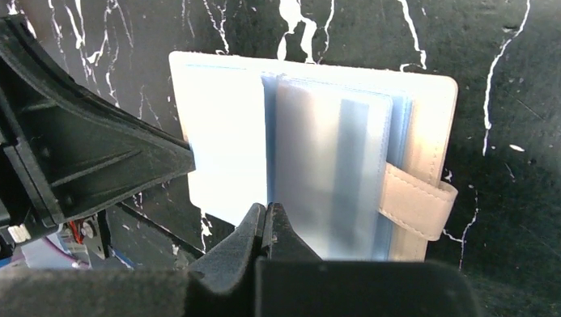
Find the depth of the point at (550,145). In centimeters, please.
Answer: Roughly 11.6 cm from the viewpoint.
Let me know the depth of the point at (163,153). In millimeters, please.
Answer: It's 207 mm away.
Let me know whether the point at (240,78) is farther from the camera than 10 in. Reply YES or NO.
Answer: NO.
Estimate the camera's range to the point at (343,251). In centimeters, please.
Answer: Approximately 16.7 cm.
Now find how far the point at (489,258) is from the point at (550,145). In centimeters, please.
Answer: Just about 5.0 cm.
